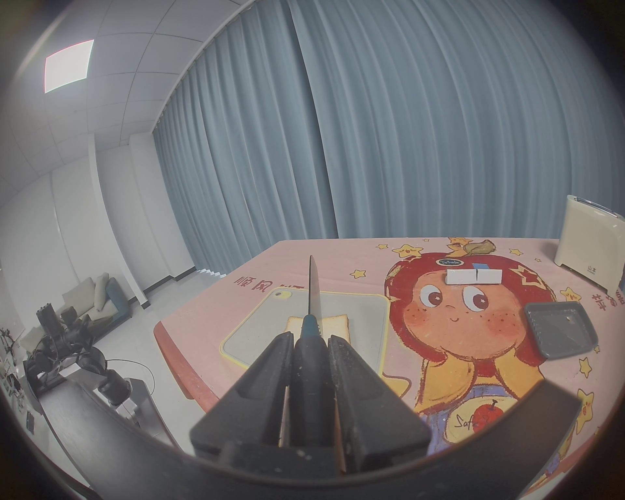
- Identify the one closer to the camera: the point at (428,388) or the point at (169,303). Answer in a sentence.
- The point at (428,388) is closer.
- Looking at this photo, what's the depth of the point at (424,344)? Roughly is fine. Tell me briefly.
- Close to 18 centimeters.
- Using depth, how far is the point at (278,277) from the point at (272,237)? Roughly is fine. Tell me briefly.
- Just about 113 centimeters.
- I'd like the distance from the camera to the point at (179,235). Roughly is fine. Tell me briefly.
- 263 centimeters from the camera.
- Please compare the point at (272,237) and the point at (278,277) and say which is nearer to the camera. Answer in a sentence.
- I'd say the point at (278,277).
